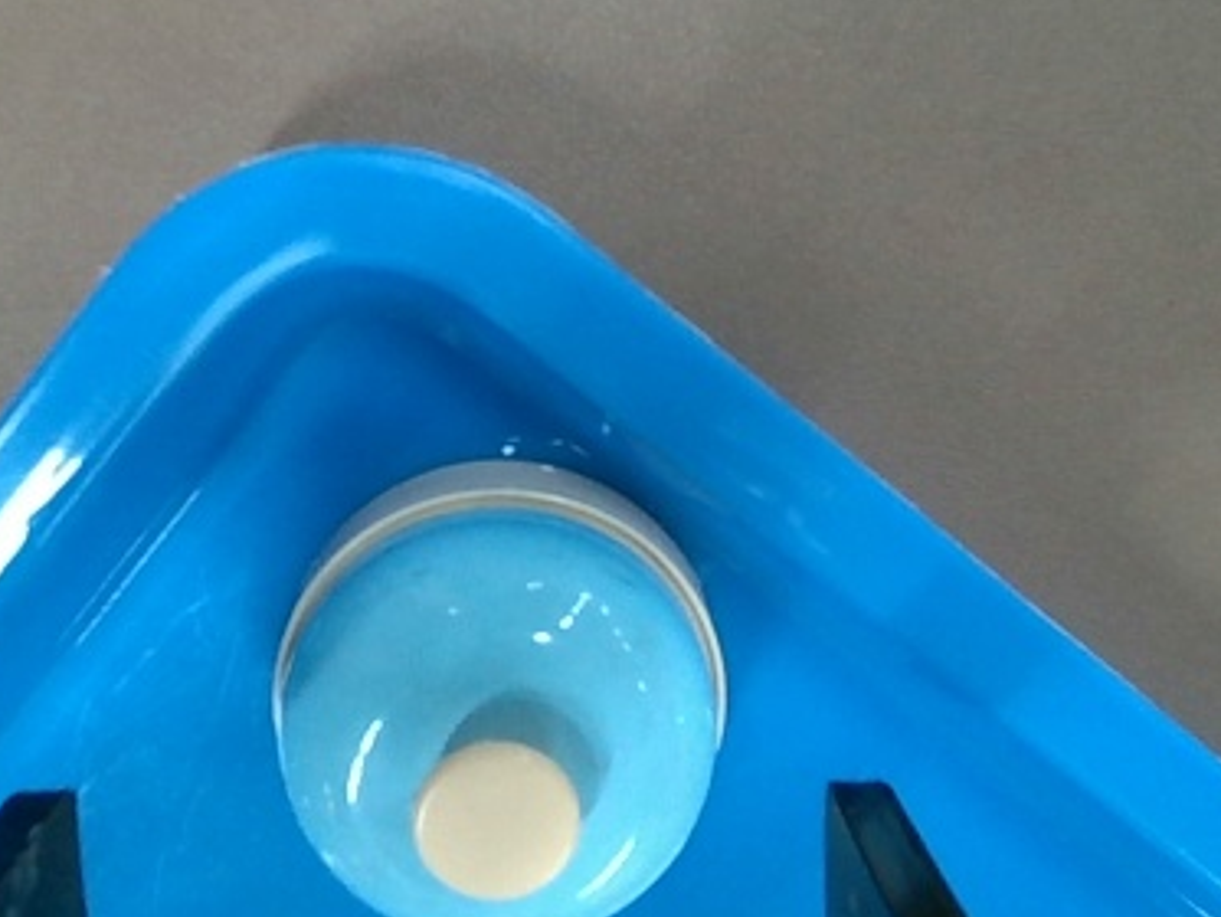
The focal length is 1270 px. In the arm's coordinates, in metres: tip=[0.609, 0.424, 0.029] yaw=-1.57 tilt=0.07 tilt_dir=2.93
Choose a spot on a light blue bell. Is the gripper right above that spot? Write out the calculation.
Light blue bell: at (502, 705)
Spot straight below the gripper: (451, 810)
Error right in the image ≈ 0.007 m
Error up in the image ≈ 0.018 m
Image right, in the arm's axes = (cos(yaw), sin(yaw)) = (cos(-1.57), sin(-1.57)) = (0.001, -1.000)
Image up, in the arm's axes = (-sin(yaw), cos(yaw)) = (1.000, 0.001)
Move = error right × image right + error up × image up = 0.007 × (0.001, -1.000) + 0.018 × (1.000, 0.001) = (0.018, -0.007) m
Goal = tip + move = (0.609, 0.424) + (0.018, -0.007) = (0.627, 0.417) m
Distance to move = √(0.018² + (-0.007)²) = 0.019 m
Lined up (within 0.02 m)? 0.019 < 0.02, so yes
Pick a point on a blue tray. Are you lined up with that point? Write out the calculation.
Blue tray: at (8, 542)
Spot straight below the gripper: (451, 810)
Error right in the image ≈ -0.052 m
Error up in the image ≈ 0.039 m
Image right, in the arm's axes = (cos(yaw), sin(yaw)) = (cos(-1.57), sin(-1.57)) = (0.001, -1.000)
Image up, in the arm's axes = (-sin(yaw), cos(yaw)) = (1.000, 0.001)
Move = error right × image right + error up × image up = -0.052 × (0.001, -1.000) + 0.039 × (1.000, 0.001) = (0.039, 0.052) m
Goal = tip + move = (0.609, 0.424) + (0.039, 0.052) = (0.648, 0.476) m
Distance to move = √(0.039² + 0.052²) = 0.065 m
Lined up (within 0.02 m)? 0.065 ≥ 0.02, so no
